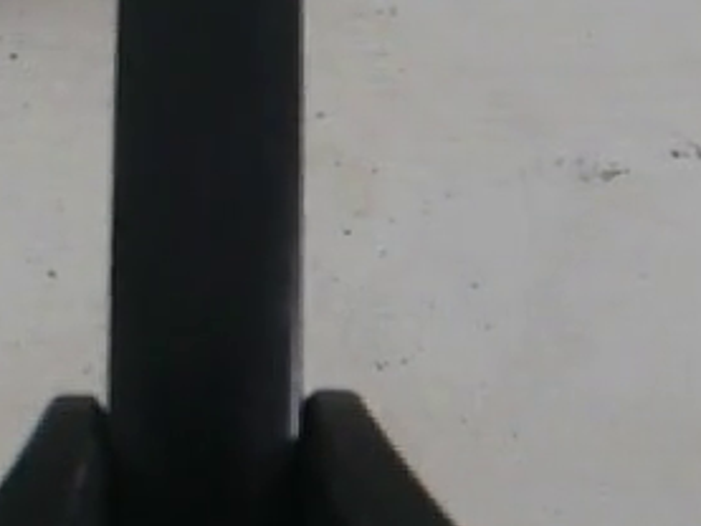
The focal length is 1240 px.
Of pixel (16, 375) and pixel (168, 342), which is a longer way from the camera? pixel (16, 375)
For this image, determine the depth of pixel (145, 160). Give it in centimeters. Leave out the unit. 10.5
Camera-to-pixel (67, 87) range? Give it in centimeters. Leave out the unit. 20.1
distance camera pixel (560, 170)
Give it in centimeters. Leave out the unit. 20.5
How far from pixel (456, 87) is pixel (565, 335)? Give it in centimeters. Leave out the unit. 4.3
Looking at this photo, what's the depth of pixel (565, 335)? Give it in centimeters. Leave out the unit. 20.3
